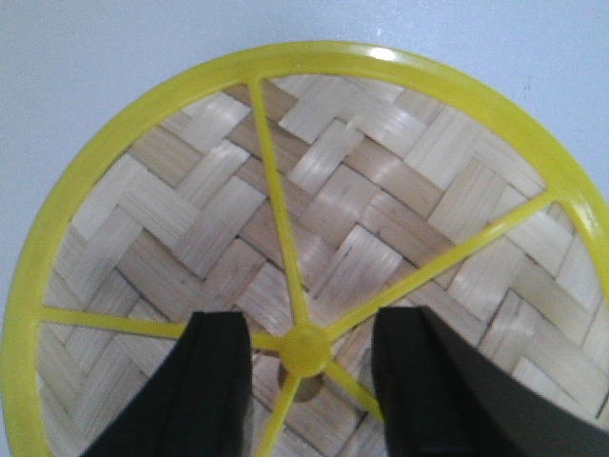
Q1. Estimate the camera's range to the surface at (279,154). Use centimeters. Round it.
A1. around 18 centimeters

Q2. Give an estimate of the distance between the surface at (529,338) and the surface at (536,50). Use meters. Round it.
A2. around 0.22 meters

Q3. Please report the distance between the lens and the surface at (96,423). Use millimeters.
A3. around 154 millimeters

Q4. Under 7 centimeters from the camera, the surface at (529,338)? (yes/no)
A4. no

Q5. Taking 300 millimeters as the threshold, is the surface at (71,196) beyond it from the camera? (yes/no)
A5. no

